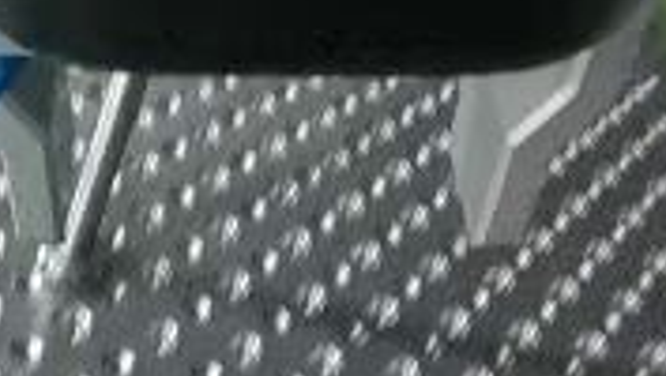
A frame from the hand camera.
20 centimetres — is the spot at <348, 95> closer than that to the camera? no
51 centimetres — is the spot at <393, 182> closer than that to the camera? yes
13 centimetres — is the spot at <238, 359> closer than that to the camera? no
